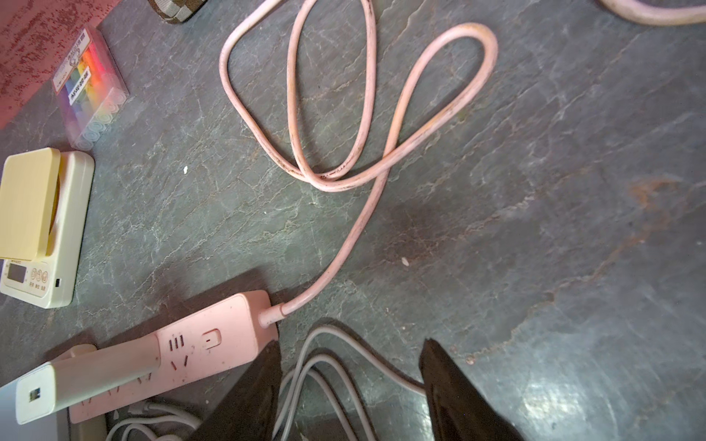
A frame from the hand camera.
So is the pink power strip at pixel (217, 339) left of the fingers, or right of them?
left
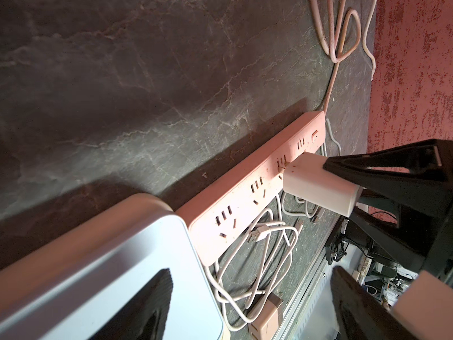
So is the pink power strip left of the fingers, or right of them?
left
